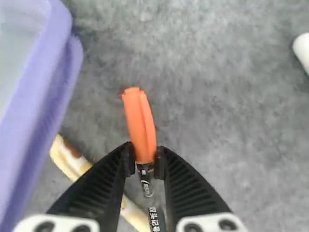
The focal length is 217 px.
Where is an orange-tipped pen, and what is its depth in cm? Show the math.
Location: (139, 116)
Edges: (132, 87), (149, 163)
Size in pixels = √((149 − 132)² + (163 − 87)²) = 78 px
Actual size ≈ 4.3 cm
Depth = focal length × actual size ÷ size in pixels = 217 × 4.3 ÷ 78 = 12.0 cm
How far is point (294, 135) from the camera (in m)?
0.13
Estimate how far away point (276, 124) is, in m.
0.13
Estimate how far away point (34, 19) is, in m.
0.10
